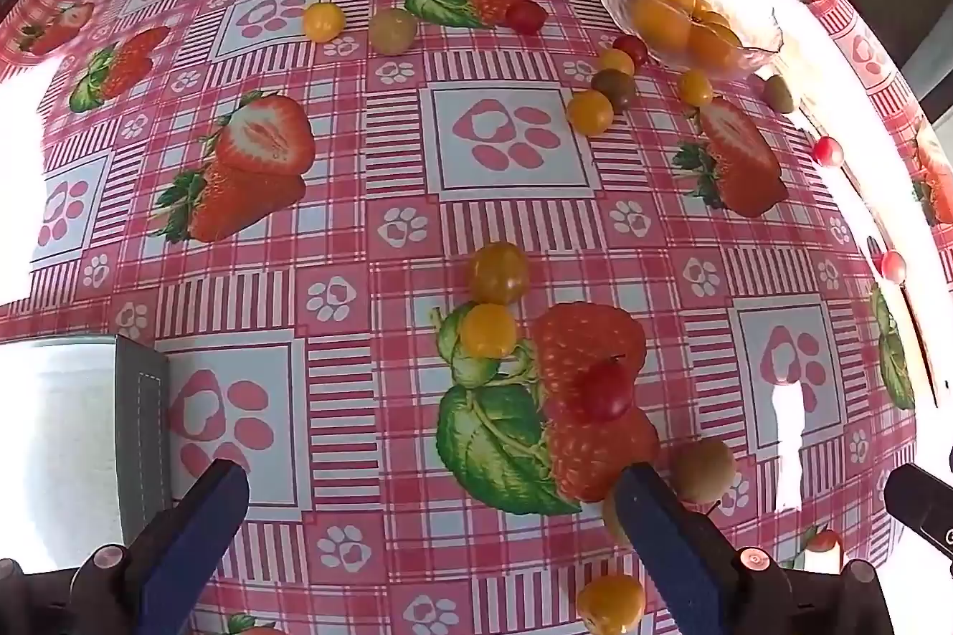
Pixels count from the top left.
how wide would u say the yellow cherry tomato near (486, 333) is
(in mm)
20 millimeters
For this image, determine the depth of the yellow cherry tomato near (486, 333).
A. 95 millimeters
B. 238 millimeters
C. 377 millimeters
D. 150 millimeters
D
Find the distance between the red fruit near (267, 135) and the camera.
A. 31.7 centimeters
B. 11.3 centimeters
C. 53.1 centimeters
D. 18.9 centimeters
D
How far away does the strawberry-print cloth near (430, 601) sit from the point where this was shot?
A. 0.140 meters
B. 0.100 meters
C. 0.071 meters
A
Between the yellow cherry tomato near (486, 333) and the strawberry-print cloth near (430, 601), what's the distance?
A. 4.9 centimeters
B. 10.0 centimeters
B
